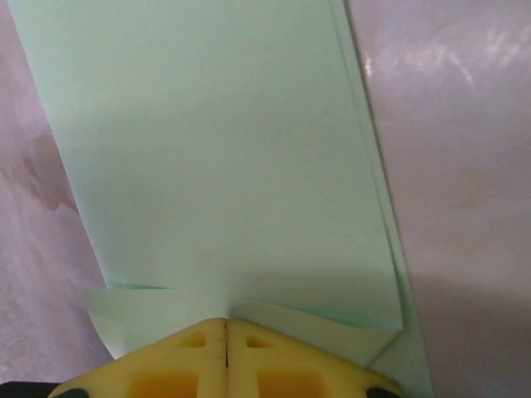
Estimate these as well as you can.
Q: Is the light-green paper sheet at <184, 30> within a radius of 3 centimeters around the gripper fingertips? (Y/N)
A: N
